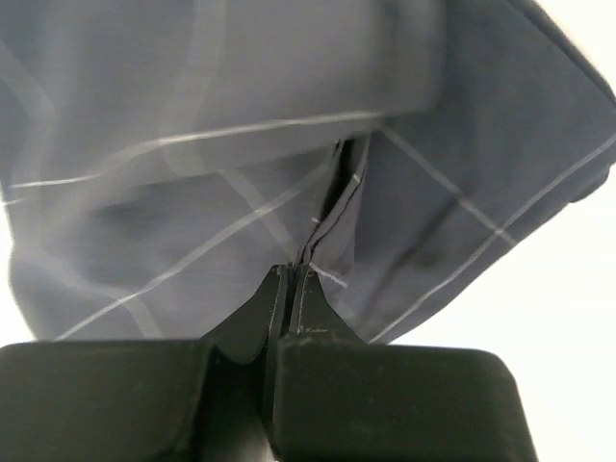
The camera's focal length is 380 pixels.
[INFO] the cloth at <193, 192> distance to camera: 19.4 cm.
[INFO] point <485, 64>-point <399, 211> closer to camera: Point <485, 64>.
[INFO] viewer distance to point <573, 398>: 25.6 cm.
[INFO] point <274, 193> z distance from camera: 18.6 cm.
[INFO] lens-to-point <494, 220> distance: 18.0 cm.
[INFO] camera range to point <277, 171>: 18.1 cm.
